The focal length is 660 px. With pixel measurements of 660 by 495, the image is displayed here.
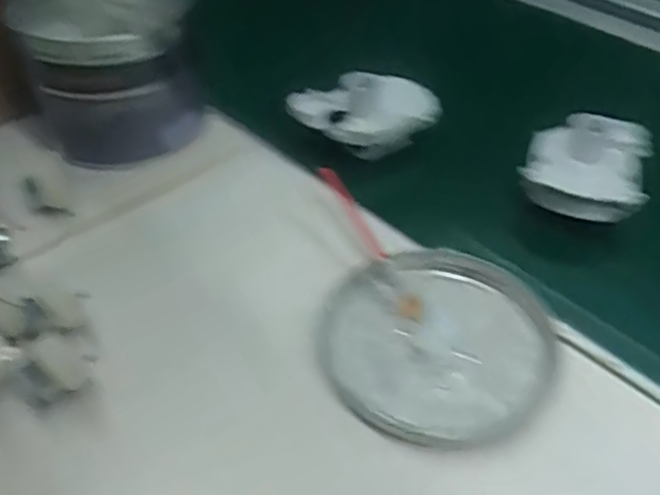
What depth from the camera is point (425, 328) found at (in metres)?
0.379

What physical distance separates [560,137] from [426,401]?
0.239 meters

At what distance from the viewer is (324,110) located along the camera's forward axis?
0.493 m

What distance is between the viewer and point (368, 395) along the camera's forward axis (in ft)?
1.168

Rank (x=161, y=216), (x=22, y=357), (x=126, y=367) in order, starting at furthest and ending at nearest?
(x=126, y=367)
(x=161, y=216)
(x=22, y=357)

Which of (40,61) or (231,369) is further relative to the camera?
(231,369)

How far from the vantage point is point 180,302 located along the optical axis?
518 millimetres

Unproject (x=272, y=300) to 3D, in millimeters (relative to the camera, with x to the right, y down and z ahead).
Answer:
(-47, 43, 539)

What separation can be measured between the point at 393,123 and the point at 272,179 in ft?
0.333

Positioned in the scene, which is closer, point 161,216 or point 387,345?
point 387,345

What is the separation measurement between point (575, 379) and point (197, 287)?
29.1cm

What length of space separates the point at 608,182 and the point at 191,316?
0.328 metres

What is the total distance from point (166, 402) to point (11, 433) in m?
0.118

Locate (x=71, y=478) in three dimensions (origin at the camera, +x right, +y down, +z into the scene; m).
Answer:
(-0.213, 0.190, 0.540)

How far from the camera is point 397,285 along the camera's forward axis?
399 mm

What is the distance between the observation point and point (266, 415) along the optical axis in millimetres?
570

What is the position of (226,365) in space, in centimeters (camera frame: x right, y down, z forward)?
(-8.8, 10.0, 55.3)

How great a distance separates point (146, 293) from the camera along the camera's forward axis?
1.651ft

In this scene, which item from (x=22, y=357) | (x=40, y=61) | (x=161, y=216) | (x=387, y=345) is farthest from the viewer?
(x=161, y=216)

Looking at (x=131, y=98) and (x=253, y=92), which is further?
(x=253, y=92)

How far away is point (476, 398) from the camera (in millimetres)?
350

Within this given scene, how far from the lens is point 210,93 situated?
1.668 ft

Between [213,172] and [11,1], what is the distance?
201 mm
